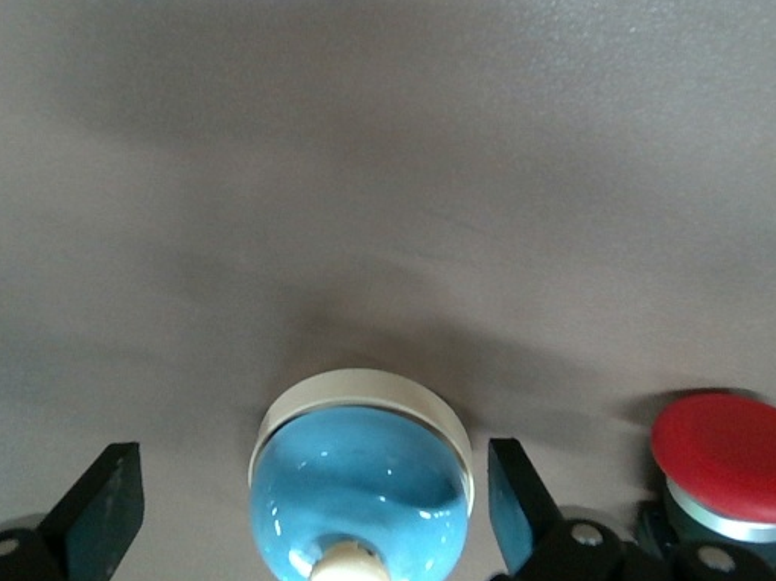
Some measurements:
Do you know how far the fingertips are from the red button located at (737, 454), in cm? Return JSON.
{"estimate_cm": 10.3}
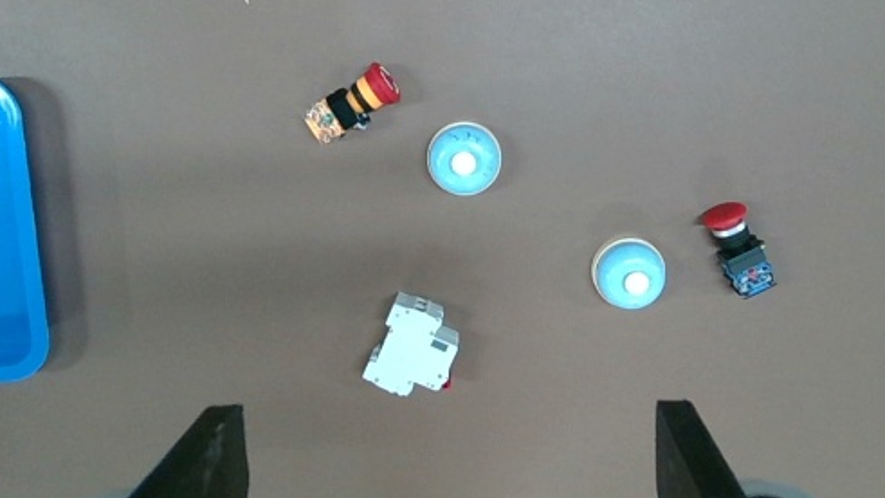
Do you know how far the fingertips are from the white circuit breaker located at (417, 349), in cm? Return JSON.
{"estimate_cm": 44.6}
